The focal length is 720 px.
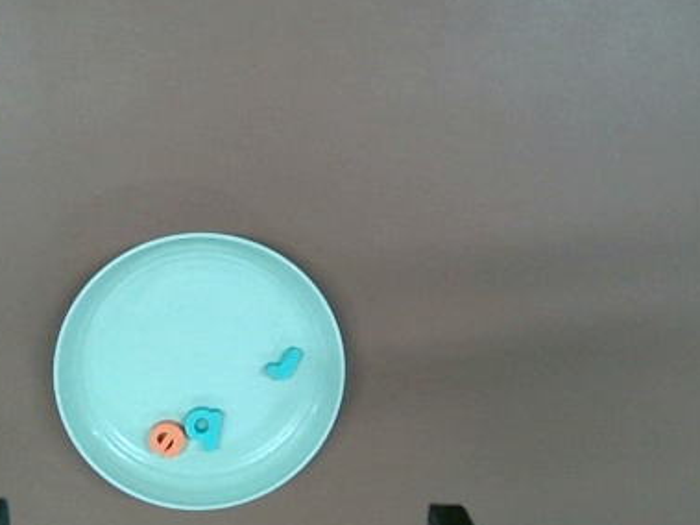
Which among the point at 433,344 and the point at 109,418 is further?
the point at 433,344

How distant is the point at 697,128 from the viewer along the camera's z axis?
549 millimetres

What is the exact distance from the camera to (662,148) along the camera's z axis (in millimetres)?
546

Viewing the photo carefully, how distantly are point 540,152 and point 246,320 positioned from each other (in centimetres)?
24.2

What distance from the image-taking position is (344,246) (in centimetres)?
51.2

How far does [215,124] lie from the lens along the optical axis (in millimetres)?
479

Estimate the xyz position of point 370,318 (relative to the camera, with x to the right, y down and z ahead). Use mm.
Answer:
(13, 41, 525)

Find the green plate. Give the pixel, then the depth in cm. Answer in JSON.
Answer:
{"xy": [174, 322], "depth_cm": 49.5}

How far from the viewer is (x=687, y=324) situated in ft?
1.889

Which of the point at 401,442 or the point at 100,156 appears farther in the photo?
the point at 401,442

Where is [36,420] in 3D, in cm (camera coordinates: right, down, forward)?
(-22.4, 11.3, 48.9)

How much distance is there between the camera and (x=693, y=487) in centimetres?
60.2

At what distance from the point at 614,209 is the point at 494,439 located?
193 mm

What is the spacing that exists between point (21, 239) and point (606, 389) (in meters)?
0.447

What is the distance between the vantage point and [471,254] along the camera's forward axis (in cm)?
53.2

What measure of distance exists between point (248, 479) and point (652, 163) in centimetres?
37.5

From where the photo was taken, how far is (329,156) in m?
0.499
